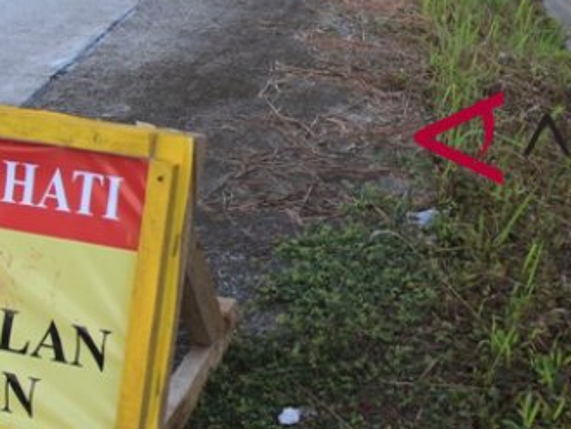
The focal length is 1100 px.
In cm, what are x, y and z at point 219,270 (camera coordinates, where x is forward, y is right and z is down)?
(418, -24, 21)

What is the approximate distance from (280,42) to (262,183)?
1879 mm

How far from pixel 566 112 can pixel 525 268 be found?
2134 millimetres

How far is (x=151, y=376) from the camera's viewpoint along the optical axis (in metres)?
2.83

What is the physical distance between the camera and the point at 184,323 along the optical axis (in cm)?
349

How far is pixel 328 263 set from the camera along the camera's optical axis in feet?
13.7

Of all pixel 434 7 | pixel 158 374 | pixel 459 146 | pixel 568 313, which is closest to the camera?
pixel 158 374

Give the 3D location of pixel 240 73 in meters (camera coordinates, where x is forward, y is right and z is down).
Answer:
(5.96, -0.24, -0.76)

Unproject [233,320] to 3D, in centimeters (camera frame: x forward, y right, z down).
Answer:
(364, -16, 34)

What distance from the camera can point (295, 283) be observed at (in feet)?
13.4

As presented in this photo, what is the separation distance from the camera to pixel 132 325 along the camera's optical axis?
9.30 feet

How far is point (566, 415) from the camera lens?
355cm

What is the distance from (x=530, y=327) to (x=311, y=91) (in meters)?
2.28

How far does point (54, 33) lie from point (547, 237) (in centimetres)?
341

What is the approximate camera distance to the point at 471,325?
12.9 feet

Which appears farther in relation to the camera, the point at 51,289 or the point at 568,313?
the point at 568,313

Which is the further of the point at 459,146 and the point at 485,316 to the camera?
the point at 459,146

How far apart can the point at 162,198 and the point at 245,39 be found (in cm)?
387

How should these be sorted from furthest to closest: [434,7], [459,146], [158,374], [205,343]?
[434,7] > [459,146] > [205,343] > [158,374]

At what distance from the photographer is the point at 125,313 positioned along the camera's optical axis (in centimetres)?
286

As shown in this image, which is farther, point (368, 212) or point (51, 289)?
point (368, 212)

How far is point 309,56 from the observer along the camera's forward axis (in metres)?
6.27

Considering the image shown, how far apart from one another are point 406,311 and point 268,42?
9.61ft
